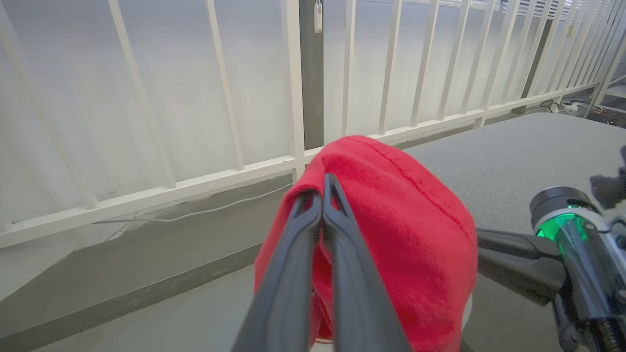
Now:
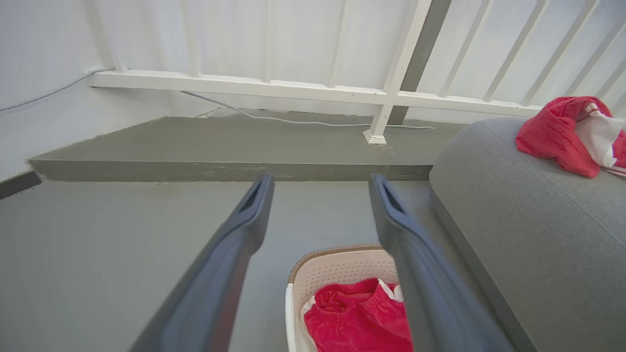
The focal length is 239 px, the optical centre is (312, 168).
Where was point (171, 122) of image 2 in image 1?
[81, 256]
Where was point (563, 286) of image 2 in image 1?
[480, 302]
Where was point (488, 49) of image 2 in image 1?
[369, 88]
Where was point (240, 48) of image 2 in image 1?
[140, 155]
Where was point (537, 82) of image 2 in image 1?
[414, 106]
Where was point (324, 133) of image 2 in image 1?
[250, 209]
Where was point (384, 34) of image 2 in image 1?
[277, 103]
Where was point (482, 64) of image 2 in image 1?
[369, 101]
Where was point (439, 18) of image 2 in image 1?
[317, 80]
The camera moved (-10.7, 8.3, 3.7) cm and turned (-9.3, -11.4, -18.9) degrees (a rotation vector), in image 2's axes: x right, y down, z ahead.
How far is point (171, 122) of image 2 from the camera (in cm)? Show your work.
Match in image 1: (81, 256)
Lens distortion: too large to triangulate
Depth ≈ 79.7 cm
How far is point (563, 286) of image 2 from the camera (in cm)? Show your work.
Match in image 1: (480, 302)
Lens distortion: too large to triangulate
Depth ≈ 35.7 cm
